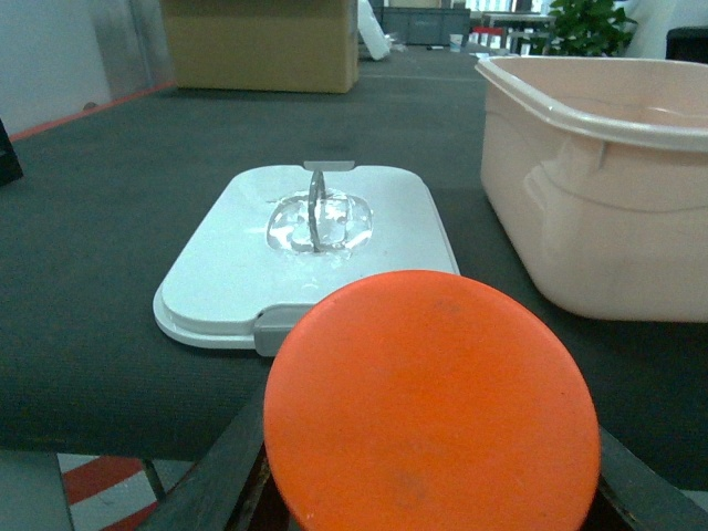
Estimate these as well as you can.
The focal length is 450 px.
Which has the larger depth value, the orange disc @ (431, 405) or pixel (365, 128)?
Pixel (365, 128) is more distant.
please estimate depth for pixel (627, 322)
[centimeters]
32.5 centimeters.
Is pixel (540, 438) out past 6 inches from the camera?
No
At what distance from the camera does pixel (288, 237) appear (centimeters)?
Roughly 42.0 centimeters.
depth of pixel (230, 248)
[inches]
About 15.6 inches from the camera.
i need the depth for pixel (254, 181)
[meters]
Looks like 0.533 meters.
